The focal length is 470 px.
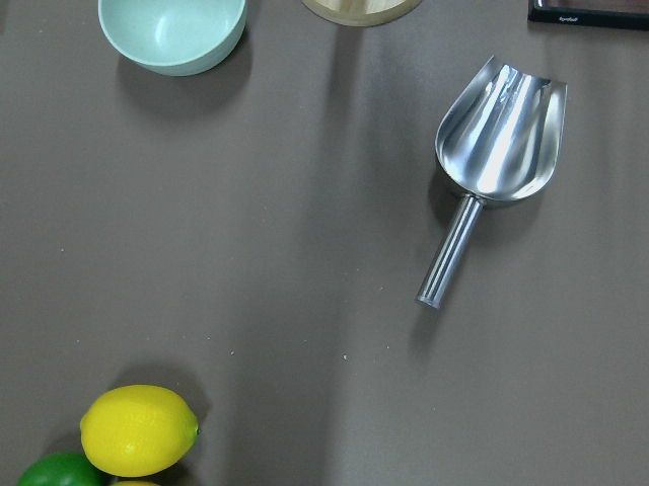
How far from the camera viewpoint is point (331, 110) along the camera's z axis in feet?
1.449

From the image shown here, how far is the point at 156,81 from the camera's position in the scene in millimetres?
463

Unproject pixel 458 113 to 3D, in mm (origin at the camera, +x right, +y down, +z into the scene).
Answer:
(113, -108, 397)

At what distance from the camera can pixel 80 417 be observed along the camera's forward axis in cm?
41.0

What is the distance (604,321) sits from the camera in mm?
388

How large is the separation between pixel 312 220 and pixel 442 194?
0.118 metres

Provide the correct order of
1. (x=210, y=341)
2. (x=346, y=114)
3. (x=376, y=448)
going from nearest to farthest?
(x=376, y=448) < (x=210, y=341) < (x=346, y=114)

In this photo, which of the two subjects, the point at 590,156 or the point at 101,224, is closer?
the point at 590,156

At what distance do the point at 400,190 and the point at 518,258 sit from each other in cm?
11.7

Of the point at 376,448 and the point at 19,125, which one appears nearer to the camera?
the point at 376,448

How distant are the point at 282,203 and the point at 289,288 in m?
0.078

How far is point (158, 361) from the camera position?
1.356ft

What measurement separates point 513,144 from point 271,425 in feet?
1.035

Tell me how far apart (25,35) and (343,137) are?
0.352 m

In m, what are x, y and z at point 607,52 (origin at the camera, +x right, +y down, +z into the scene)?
(0.259, -0.174, 0.428)

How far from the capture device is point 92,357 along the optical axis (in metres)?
0.419

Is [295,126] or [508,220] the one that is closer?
[508,220]

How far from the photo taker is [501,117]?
1.333 ft

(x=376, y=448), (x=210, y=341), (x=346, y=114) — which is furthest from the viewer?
(x=346, y=114)

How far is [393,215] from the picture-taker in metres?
0.419

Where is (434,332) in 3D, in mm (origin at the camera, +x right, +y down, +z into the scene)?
(92, 78, 398)

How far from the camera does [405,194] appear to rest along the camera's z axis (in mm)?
421

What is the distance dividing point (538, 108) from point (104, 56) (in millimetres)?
420
